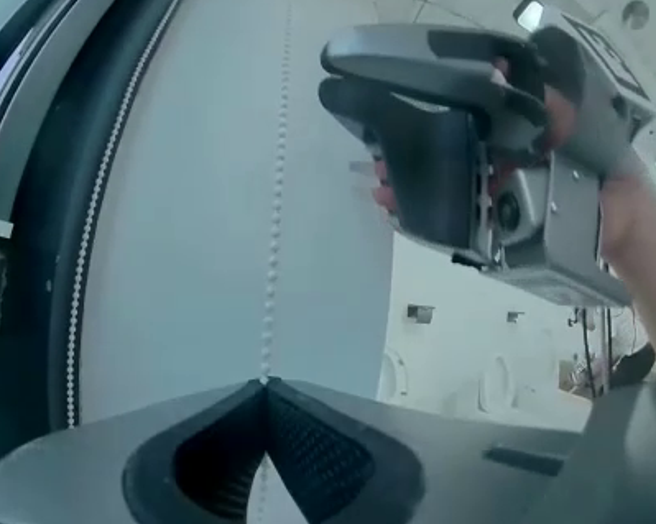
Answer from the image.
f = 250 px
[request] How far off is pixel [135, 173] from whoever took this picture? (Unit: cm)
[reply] ~14.5 centimeters
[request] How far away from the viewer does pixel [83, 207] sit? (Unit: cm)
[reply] ~11.2 centimeters
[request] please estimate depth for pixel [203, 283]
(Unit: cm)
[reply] ~15.3 centimeters
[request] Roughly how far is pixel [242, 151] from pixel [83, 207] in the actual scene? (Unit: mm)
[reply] ~124 millimeters
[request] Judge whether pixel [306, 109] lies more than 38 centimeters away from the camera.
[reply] no
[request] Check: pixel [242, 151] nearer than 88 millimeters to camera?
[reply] no
